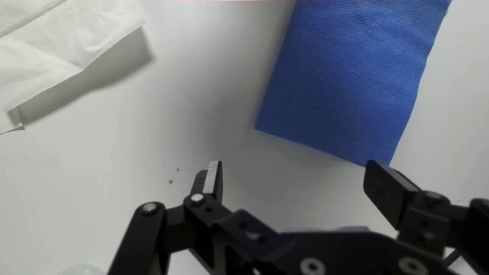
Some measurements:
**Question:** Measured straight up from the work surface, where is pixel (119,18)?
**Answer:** 1.8 cm.

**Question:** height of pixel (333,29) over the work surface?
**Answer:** 0.0 cm.

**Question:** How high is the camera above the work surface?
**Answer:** 35.1 cm.

